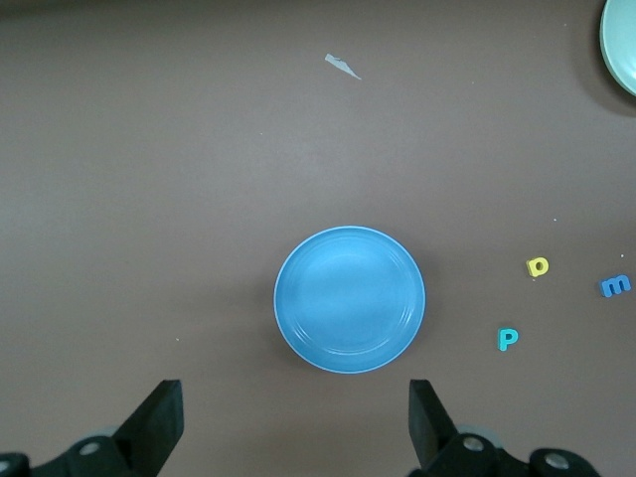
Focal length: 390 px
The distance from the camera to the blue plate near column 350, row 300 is 51.9 cm.
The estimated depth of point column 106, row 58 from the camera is 49.4 cm.
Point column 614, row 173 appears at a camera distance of 51.4 cm.
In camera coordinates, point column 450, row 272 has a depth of 52.4 cm.
